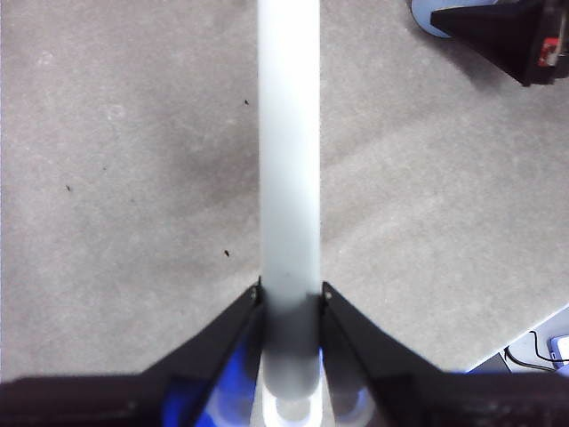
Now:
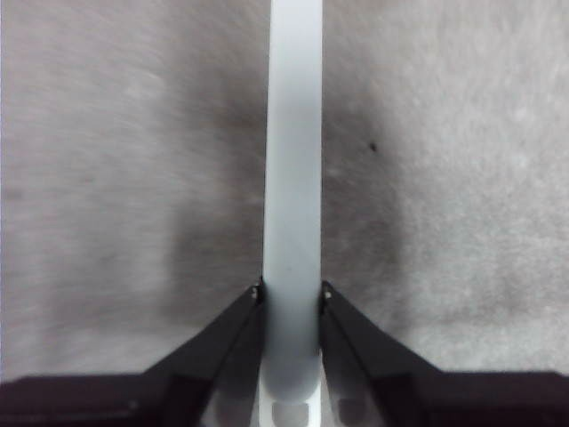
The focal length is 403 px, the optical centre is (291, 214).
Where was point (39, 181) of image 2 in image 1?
[78, 177]
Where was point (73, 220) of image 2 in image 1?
[104, 190]
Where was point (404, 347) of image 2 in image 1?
on the gripper
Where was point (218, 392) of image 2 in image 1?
on the gripper
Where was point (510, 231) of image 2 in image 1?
[329, 119]
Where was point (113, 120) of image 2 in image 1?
[104, 134]
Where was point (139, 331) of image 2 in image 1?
[160, 229]
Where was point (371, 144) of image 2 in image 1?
[245, 101]
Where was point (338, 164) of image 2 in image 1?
[231, 116]
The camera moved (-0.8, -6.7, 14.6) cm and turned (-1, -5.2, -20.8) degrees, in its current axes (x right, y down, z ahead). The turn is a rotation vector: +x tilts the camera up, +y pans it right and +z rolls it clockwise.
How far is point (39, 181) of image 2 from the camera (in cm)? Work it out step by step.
In image 1: (78, 177)
Lens distortion: small
Corrected for the turn = (78, 177) rotated by (1, 5.2, 20.8) degrees = (148, 107)
Shift in x = 148 - 39 = 109 px
Pixels from centre = 148 - 291 = -143 px
Depth = (focal length * move right - pixels from centre * move ahead) / shift = (403 * (-0.8) - (-143) * 14.6) / 109 = (-322.4 - (-2087.8)) / 109 = 1765.4 / 109 = 16.2 cm
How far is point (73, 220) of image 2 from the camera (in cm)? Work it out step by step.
In image 1: (104, 190)
Lens distortion: small
Corrected for the turn = (104, 190) rotated by (1, 5.2, 20.8) degrees = (167, 128)
Shift in x = 167 - 73 = 94 px
Pixels from centre = 167 - 291 = -124 px
Depth = (focal length * move right - pixels from centre * move ahead) / shift = (403 * (-0.8) - (-124) * 14.6) / 94 = (-322.4 - (-1810.4)) / 94 = 1488 / 94 = 15.8 cm
